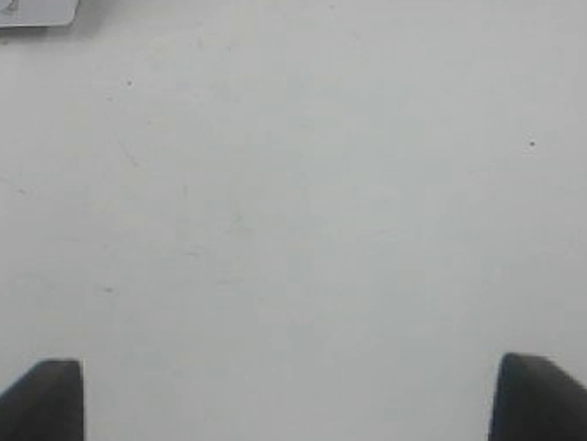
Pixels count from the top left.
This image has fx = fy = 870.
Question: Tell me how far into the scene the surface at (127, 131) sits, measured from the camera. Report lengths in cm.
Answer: Looks like 48.6 centimeters.

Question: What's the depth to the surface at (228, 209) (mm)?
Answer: The camera is 451 millimeters from the surface at (228, 209).

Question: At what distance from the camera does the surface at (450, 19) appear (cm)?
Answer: Approximately 54.5 centimeters.

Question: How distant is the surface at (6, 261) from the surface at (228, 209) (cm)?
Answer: My estimate is 11.3 centimeters.

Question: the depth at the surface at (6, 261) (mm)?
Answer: Approximately 432 millimeters.

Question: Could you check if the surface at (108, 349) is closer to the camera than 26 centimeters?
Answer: No

